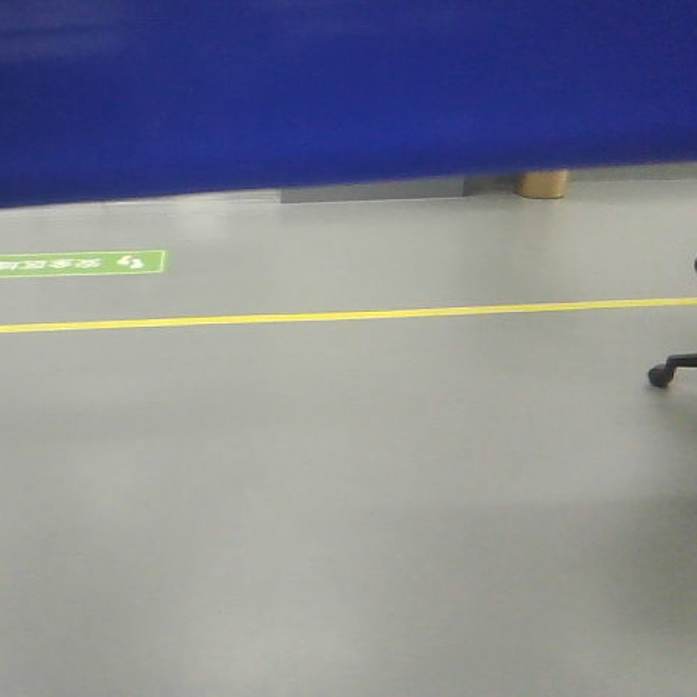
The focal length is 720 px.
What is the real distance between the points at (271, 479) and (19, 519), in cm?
53.9
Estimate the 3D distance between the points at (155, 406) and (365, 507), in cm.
63.9
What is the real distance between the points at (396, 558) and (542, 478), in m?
0.438
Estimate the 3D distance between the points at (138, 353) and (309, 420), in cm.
61.3
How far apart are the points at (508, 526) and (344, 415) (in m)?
0.525
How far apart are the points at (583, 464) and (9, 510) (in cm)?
126.5
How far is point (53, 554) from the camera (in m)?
1.379
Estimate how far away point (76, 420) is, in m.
1.820
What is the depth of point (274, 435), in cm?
177.2
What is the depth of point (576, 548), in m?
1.367
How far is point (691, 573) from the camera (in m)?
1.317
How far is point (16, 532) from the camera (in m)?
1.451
